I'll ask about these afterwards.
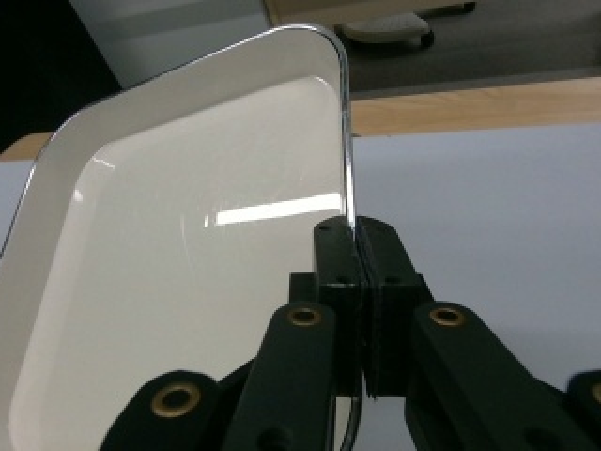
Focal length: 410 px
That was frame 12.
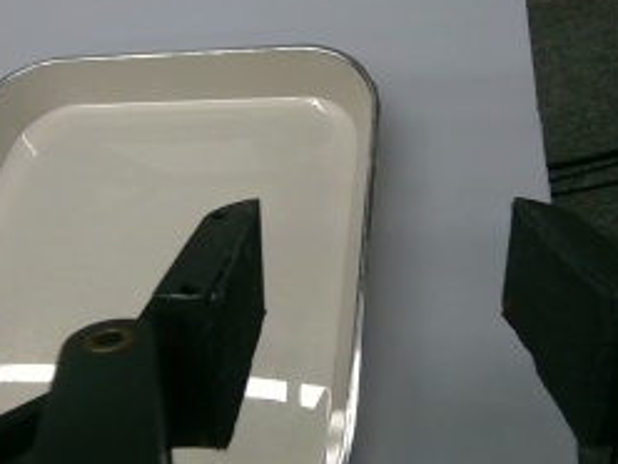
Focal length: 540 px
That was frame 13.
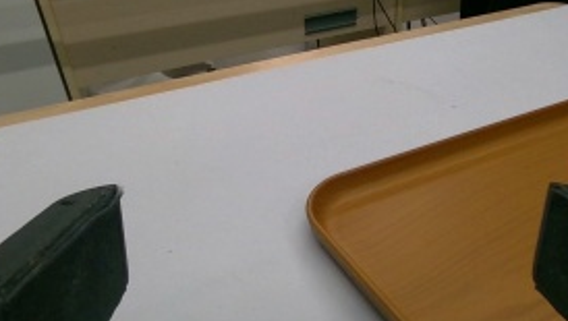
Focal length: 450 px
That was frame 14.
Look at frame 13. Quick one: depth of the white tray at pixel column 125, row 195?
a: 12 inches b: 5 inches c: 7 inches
c
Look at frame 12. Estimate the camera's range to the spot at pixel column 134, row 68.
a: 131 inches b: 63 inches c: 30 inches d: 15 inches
b
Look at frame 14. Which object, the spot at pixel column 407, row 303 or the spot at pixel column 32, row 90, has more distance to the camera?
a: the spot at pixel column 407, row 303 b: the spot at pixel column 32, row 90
b
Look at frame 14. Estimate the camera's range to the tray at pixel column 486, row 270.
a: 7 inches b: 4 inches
a
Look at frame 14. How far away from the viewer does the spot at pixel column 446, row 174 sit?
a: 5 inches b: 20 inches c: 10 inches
c
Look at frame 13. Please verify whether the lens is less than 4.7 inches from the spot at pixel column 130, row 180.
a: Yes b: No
b
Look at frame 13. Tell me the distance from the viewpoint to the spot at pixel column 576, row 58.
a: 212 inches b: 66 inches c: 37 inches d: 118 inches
c
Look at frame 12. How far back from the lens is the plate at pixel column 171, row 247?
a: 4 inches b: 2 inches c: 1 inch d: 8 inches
d
